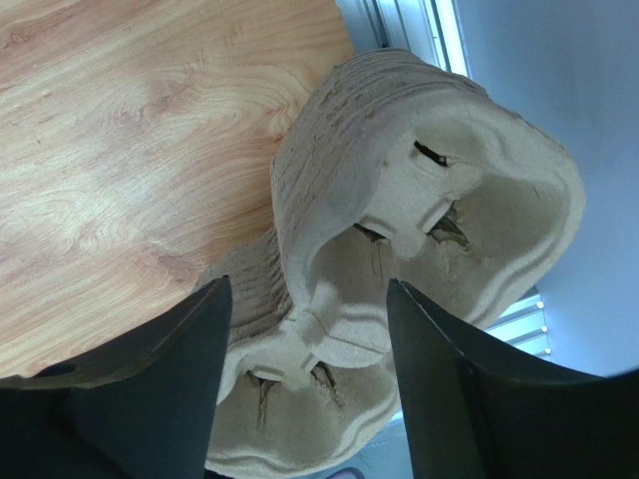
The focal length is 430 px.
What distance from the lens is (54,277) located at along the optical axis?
0.275 m

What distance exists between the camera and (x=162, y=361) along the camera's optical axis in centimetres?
8.1

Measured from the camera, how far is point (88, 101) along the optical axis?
21.9 centimetres

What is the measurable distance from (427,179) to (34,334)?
28.9 cm

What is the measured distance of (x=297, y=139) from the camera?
0.182m

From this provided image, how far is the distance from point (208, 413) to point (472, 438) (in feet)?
0.236

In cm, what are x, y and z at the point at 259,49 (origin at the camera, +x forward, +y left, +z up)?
(21.7, 3.1, 9.7)

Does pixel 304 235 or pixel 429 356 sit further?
pixel 304 235

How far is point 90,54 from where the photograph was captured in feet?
0.681

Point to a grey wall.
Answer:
[628, 151]

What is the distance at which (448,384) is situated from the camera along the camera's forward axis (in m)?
0.081

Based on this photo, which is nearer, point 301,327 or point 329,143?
point 329,143

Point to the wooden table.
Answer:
(68, 151)

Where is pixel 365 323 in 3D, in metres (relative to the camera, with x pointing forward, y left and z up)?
(0.179, -0.019, -0.035)

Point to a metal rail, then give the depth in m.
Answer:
[409, 31], 0.219 m

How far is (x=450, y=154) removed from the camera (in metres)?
0.168

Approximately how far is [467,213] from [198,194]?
154 millimetres

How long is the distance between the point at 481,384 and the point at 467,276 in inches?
5.06

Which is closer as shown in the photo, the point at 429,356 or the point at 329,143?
the point at 429,356

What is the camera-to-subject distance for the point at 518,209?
17.2 cm
